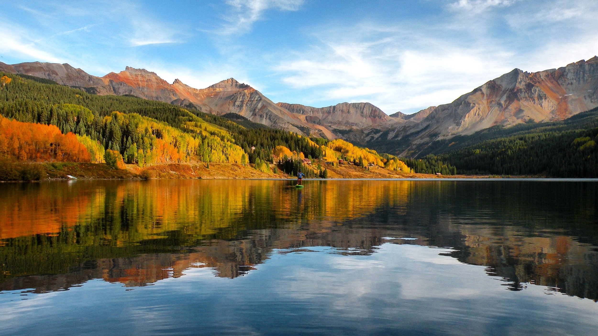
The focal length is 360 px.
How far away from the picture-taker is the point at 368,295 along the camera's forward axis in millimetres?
15172

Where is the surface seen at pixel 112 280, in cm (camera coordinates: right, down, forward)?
(-870, 527, 1675)

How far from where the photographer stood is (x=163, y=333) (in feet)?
37.7

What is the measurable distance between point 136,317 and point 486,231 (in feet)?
100

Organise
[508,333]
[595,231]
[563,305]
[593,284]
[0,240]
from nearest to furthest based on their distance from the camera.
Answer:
[508,333] → [563,305] → [593,284] → [0,240] → [595,231]

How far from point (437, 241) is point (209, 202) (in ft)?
133

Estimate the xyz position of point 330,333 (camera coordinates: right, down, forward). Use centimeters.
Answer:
(102, 528, 1142)

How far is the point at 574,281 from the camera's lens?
17.4 m

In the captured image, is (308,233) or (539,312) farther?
(308,233)

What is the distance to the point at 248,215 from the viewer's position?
42.6 metres

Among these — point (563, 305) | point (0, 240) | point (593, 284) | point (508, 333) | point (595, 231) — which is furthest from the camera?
point (595, 231)

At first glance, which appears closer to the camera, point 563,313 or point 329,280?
point 563,313

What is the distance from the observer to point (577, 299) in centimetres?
1491

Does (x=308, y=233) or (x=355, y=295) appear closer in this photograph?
(x=355, y=295)

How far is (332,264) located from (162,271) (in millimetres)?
9152

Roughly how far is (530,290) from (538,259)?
23.7 feet

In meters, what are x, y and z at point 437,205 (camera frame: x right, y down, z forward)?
(22.74, 6.23, 59.00)

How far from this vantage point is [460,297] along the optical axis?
15.1m

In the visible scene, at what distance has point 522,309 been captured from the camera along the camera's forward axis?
1366cm

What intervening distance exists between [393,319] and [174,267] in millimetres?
11986

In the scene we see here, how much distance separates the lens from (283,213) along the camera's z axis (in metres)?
45.7

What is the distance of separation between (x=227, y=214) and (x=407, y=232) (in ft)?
69.8

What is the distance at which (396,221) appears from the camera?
1550 inches
